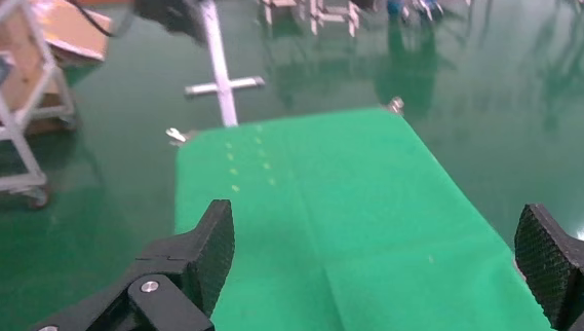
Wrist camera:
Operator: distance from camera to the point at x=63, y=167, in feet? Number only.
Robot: 7.4
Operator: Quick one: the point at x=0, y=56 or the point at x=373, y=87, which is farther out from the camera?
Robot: point at x=373, y=87
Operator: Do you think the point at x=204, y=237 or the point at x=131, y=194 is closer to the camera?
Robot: point at x=204, y=237
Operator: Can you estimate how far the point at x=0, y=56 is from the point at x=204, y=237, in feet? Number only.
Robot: 6.8
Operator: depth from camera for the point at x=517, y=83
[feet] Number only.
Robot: 8.6
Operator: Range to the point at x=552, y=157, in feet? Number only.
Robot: 6.6
